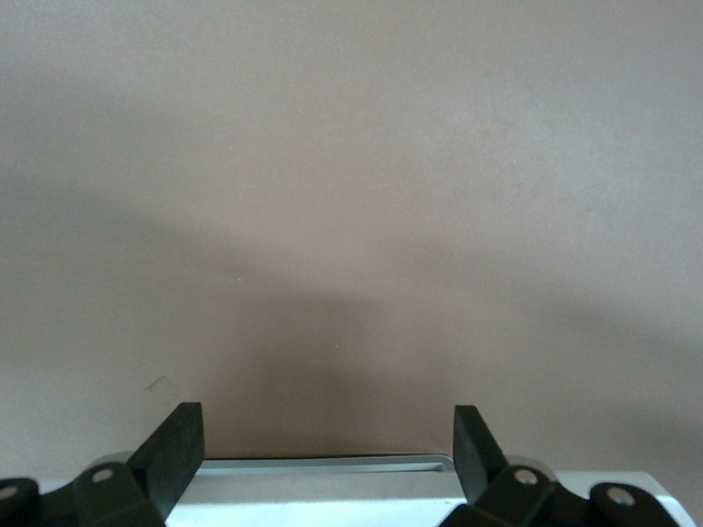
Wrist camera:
Depth comparison of pixel [178, 133] and pixel [30, 384]: the farther is pixel [30, 384].
Looking through the camera, pixel [204, 278] is about 33.6 cm away.
Of pixel [481, 146] and pixel [347, 489], the more distant from the viewpoint is pixel [481, 146].
The Euclidean distance from pixel [481, 146] to pixel [211, 105] measures 19.8 cm.
The range from the camera to pixel [575, 17] is 29.3 cm.
The camera is separated from pixel [211, 105] by 29.8 cm.
